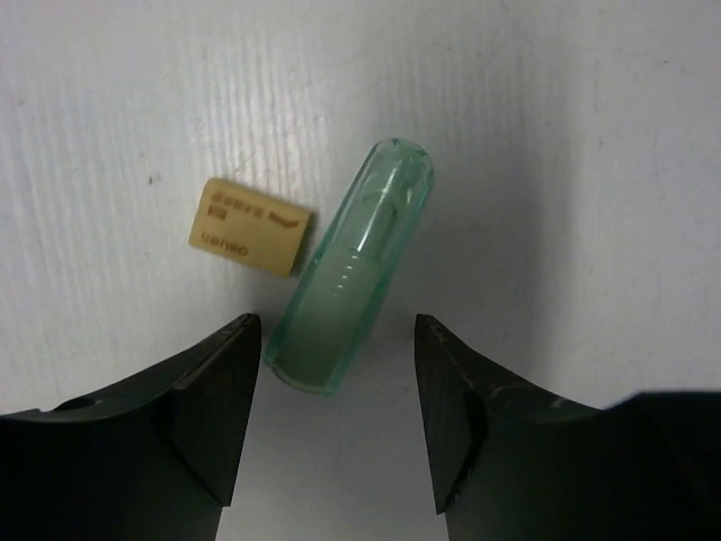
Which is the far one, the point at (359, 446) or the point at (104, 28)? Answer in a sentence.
The point at (359, 446) is the more distant one.
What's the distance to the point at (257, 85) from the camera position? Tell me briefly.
Maybe 136 mm.
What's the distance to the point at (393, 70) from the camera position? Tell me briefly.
Roughly 136 mm from the viewpoint.
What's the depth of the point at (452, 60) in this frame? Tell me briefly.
Around 135 mm.
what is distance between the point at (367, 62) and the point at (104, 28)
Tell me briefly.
Around 81 mm, point to point.
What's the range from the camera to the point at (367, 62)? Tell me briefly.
135 mm.
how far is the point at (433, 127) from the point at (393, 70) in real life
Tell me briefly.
Around 21 mm, point to point.
